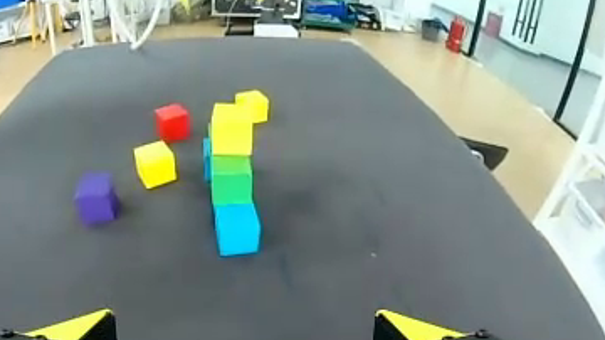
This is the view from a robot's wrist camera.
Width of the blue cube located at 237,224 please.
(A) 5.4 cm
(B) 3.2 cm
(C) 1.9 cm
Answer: (B) 3.2 cm
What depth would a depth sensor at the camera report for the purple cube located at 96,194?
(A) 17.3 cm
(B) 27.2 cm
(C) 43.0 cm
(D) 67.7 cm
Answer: (B) 27.2 cm
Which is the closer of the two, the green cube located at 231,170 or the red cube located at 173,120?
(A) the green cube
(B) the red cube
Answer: (A) the green cube
